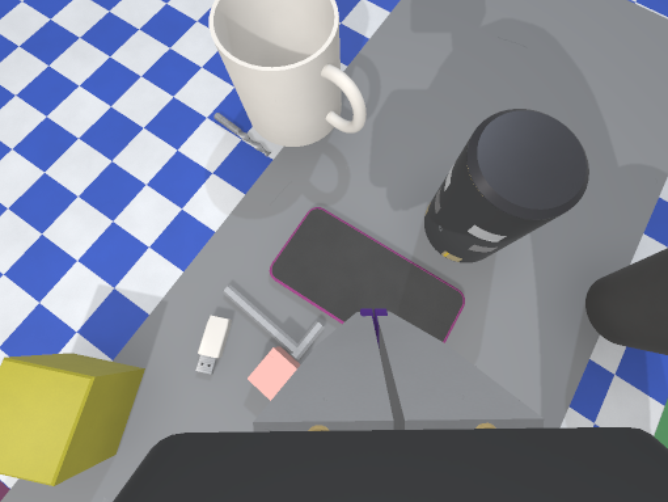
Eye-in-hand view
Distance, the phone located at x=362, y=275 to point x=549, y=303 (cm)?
Straight line: 15.4 centimetres.

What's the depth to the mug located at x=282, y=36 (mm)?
Around 301 millimetres.

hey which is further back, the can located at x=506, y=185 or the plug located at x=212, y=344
It's the plug.

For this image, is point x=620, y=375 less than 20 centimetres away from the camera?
No

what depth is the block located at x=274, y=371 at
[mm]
Depth: 253 millimetres.

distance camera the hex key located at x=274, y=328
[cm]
Maybe 27.9 centimetres.

